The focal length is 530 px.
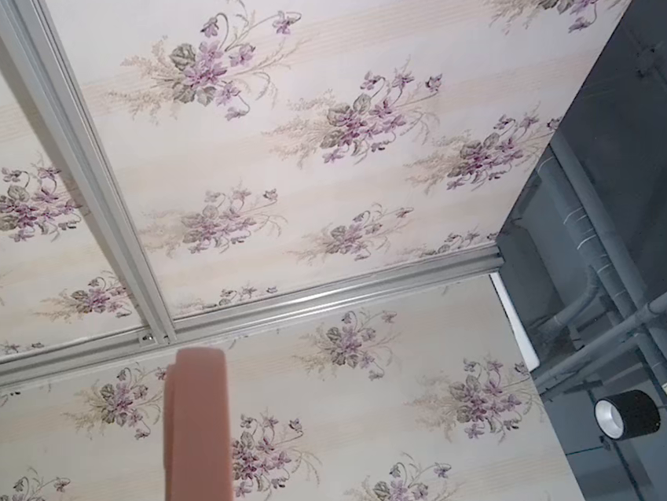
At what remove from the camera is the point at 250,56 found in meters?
0.519

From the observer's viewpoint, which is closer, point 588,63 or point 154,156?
point 154,156

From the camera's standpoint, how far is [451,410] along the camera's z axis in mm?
875

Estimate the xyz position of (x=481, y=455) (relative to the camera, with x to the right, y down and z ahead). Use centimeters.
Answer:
(21.4, 29.4, 84.9)

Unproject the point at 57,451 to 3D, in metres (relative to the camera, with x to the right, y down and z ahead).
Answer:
(-0.435, 0.299, 0.742)

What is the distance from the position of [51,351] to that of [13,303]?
14.8cm

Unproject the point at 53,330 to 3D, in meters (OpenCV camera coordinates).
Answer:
(-0.438, 0.115, 0.749)

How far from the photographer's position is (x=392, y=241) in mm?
874

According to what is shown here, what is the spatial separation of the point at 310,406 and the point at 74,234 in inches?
17.60

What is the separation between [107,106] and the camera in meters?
0.491

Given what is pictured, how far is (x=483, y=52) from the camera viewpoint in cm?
63.6

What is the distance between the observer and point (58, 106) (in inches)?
15.29

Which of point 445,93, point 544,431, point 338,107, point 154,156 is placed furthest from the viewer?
point 544,431

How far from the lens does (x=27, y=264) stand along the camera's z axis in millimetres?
613

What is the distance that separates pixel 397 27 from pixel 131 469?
65.8 cm

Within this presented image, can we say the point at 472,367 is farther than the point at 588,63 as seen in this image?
Yes

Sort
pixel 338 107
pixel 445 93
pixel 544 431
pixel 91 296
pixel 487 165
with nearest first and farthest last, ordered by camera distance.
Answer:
pixel 338 107
pixel 445 93
pixel 91 296
pixel 487 165
pixel 544 431

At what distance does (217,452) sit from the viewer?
8.5cm

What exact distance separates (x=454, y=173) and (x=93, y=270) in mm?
505

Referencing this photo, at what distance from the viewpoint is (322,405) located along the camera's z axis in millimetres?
848

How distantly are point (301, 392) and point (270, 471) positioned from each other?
0.129m

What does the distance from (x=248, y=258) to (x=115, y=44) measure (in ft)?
1.244
